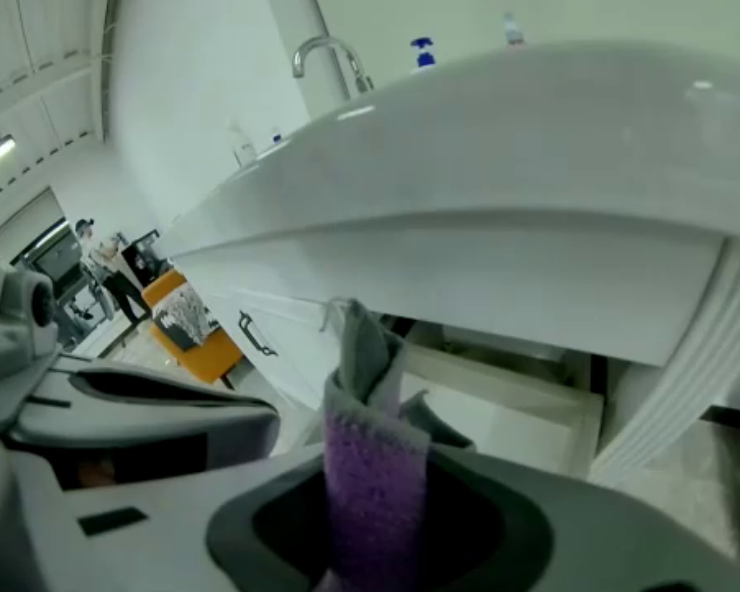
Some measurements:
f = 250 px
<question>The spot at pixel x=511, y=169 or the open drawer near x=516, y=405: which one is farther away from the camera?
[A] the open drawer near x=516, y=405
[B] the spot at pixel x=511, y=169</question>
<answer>A</answer>
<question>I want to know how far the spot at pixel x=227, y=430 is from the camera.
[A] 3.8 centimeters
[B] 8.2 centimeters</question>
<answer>B</answer>
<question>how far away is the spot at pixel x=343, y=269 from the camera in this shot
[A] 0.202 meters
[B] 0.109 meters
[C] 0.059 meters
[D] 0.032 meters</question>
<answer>A</answer>
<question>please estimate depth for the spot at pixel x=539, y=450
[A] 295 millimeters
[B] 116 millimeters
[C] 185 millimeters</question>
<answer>C</answer>
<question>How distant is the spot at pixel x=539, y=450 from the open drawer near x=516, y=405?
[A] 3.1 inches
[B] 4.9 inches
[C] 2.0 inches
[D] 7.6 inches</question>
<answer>C</answer>
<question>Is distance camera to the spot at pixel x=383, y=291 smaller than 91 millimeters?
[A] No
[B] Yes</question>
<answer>A</answer>
